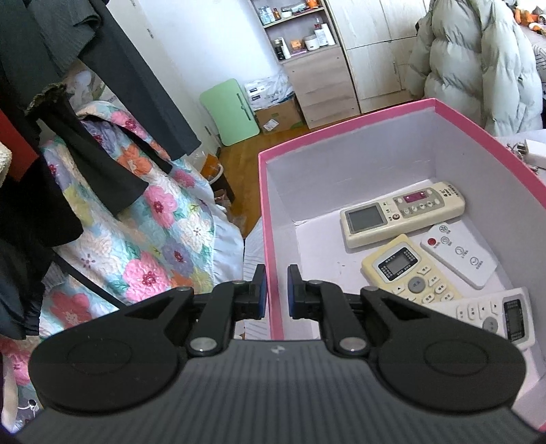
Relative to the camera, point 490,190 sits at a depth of 17.0 cm.
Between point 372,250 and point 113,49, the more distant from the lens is point 113,49.
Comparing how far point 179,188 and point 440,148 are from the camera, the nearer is point 440,148.
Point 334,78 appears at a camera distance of 169.0 cm.
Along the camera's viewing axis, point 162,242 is 84.3 cm out.
